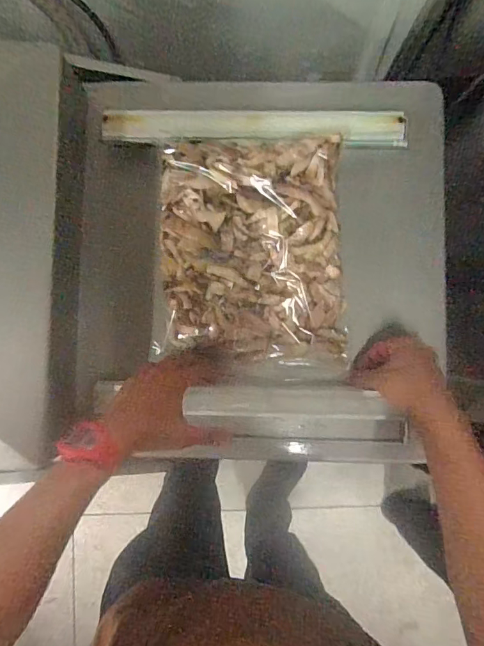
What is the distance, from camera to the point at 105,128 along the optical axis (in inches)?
24.06

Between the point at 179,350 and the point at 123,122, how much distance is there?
0.320 m

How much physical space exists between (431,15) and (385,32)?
0.103m

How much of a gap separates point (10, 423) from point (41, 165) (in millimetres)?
317

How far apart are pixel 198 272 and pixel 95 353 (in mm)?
200

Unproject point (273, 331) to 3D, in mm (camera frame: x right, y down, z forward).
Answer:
(43, 12, 623)

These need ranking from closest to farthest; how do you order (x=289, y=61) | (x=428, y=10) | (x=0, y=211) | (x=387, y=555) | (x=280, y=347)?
1. (x=0, y=211)
2. (x=280, y=347)
3. (x=428, y=10)
4. (x=289, y=61)
5. (x=387, y=555)

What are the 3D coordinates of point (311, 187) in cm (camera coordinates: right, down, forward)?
(8.9, -17.4, 58.7)

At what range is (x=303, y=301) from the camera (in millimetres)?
607

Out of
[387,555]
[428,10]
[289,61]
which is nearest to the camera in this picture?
[428,10]

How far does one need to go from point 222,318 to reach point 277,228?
0.138m

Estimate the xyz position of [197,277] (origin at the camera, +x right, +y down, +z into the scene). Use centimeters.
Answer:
(-5.9, -6.0, 59.6)

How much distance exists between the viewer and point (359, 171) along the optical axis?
69.4 centimetres

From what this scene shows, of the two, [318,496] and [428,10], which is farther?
[318,496]

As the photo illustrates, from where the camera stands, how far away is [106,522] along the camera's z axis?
55.06 inches

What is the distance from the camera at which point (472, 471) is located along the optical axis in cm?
42.6

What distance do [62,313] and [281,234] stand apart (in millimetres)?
321

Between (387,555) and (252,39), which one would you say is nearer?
(252,39)

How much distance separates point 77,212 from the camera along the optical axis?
0.628m

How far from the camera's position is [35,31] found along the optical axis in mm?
699

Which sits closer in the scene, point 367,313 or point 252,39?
point 367,313

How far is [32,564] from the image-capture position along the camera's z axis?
379mm

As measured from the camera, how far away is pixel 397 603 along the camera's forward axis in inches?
50.72
